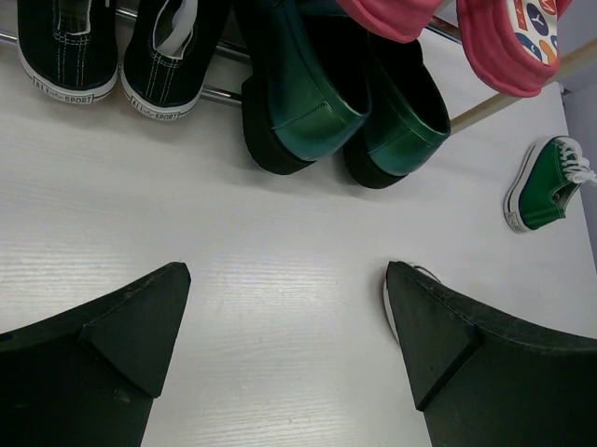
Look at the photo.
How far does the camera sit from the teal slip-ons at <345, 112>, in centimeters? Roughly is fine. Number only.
28
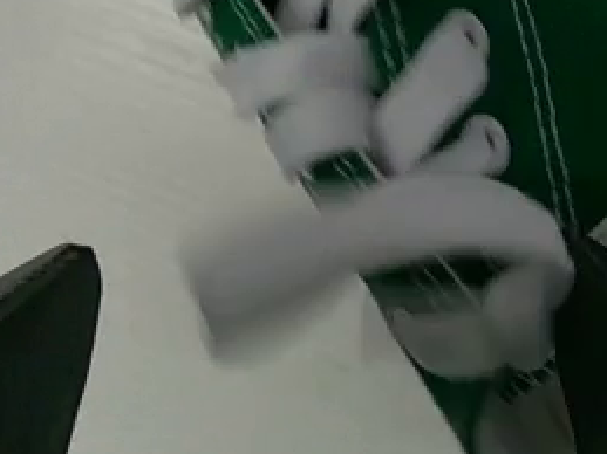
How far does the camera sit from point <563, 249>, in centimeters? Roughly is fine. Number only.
14
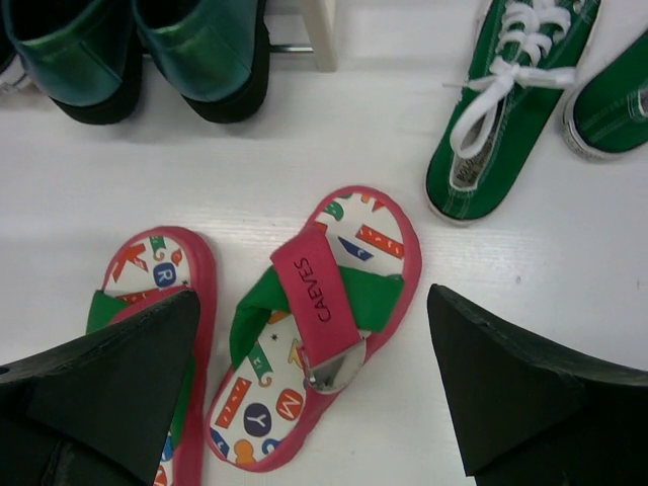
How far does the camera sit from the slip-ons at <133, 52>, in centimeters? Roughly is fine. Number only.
35
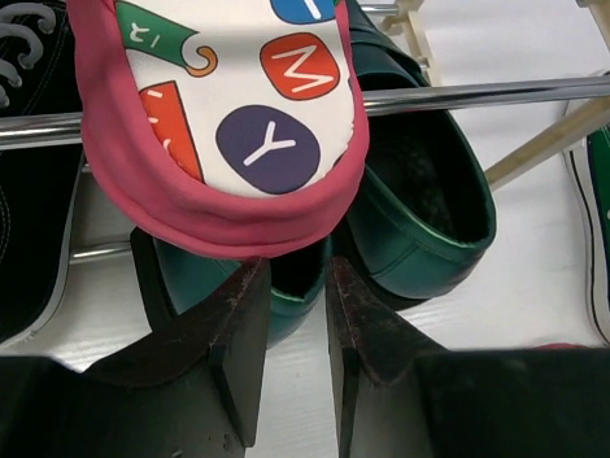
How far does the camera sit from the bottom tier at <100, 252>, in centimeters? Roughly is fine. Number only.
31
